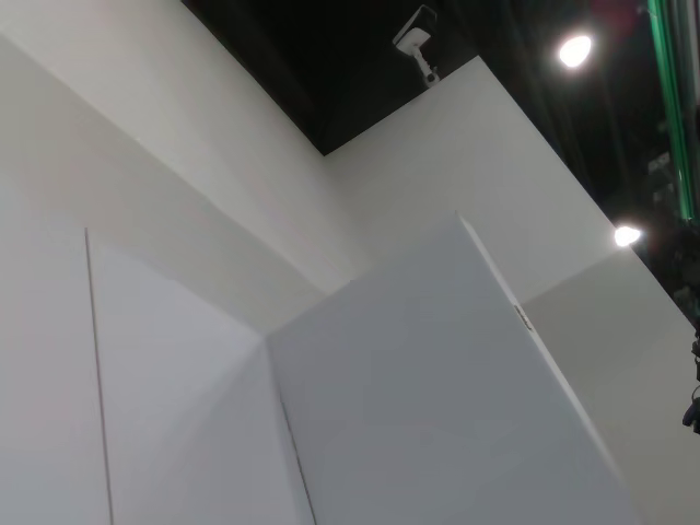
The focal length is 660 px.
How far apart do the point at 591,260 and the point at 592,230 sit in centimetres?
11.0

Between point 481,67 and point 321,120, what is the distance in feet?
2.238

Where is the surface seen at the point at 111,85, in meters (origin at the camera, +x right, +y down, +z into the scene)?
(-0.403, -0.314, 1.169)

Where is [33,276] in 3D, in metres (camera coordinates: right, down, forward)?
(-0.317, 0.010, 0.690)

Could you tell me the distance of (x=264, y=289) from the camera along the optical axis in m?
1.291

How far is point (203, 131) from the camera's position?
59.91 inches

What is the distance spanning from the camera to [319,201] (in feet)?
7.399

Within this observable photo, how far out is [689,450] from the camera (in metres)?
1.756

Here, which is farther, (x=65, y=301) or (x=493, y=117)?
(x=493, y=117)

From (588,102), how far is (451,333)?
4.488 metres

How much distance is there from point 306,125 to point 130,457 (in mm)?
2244

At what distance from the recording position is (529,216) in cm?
228.5

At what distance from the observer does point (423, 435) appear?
91.1 centimetres

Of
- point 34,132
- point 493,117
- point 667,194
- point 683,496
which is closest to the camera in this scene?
point 34,132

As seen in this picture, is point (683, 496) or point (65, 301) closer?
point (65, 301)

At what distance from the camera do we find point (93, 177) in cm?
92.3

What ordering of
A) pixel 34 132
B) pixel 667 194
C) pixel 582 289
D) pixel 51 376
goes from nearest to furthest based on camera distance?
pixel 51 376, pixel 34 132, pixel 582 289, pixel 667 194

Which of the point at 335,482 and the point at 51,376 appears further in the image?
the point at 335,482

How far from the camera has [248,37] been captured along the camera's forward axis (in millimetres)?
2363

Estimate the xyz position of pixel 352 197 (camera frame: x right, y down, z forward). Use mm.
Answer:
(40, -280, 2706)

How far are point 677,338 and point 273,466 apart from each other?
4.673 feet

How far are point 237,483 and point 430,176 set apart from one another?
75.25 inches

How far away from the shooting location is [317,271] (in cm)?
171.8
